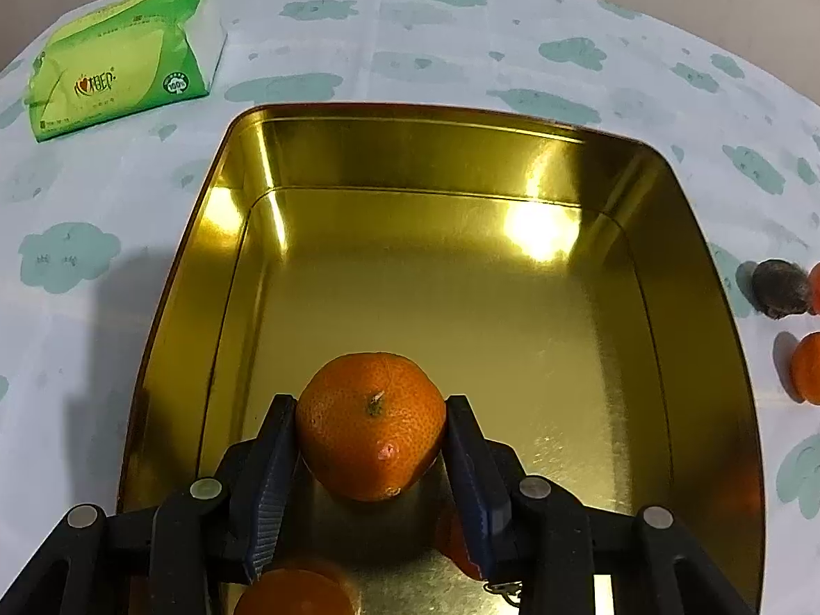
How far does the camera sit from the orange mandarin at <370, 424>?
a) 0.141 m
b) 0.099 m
b) 0.099 m
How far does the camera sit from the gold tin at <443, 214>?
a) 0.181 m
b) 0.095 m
a) 0.181 m
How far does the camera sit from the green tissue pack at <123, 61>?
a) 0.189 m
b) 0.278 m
a) 0.189 m
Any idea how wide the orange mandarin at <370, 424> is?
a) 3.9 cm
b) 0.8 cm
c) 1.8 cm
a) 3.9 cm
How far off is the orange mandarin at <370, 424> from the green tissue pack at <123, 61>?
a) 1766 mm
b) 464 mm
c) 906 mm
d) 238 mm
d) 238 mm
